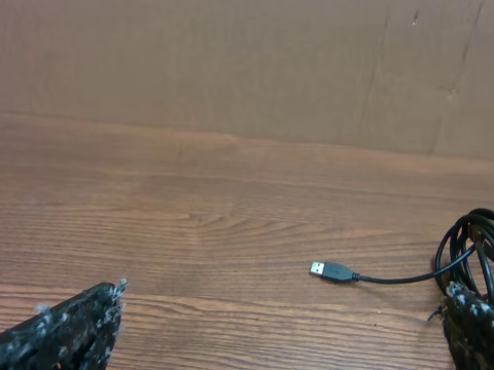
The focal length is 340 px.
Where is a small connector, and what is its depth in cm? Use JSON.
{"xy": [334, 272], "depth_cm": 32.9}
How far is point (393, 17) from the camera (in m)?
0.525
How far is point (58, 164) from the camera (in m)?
0.462
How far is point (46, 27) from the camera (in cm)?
52.4
